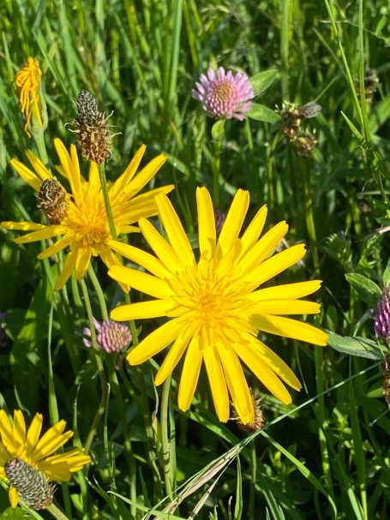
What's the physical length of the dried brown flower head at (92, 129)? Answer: 0.7 inches
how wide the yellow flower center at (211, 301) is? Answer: 0.7 inches
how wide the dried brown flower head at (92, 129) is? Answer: 0.3 inches
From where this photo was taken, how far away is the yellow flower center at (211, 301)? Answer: 10.8 inches
